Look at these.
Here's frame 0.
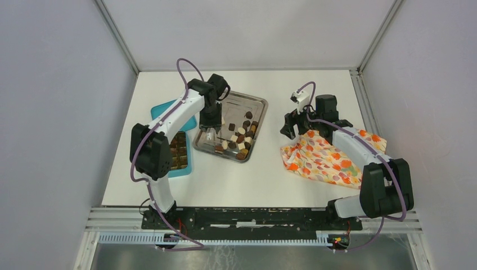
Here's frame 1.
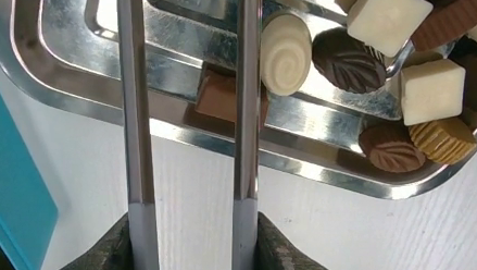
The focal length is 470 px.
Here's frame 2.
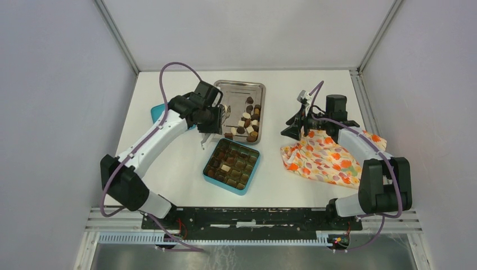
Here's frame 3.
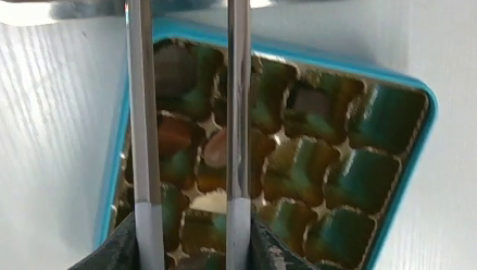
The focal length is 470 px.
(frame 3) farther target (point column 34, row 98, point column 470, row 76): Point column 470, row 76
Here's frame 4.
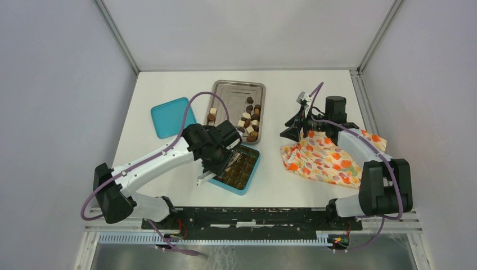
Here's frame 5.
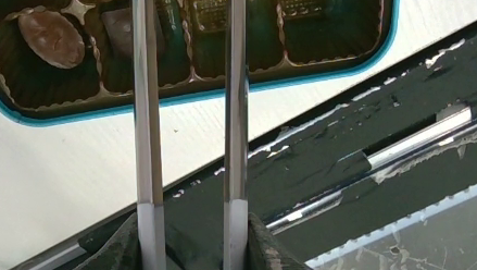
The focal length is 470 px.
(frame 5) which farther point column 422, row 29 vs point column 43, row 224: Point column 43, row 224
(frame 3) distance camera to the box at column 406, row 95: 29.3 centimetres
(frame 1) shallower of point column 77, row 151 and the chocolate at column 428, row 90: The chocolate at column 428, row 90
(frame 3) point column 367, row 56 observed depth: 33.0 centimetres
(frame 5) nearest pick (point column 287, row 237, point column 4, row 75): Point column 4, row 75
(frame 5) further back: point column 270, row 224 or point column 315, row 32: Point column 270, row 224
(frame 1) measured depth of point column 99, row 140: 26.5 centimetres
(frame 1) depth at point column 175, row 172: 28.1 centimetres
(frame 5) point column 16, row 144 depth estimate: 28.3 centimetres
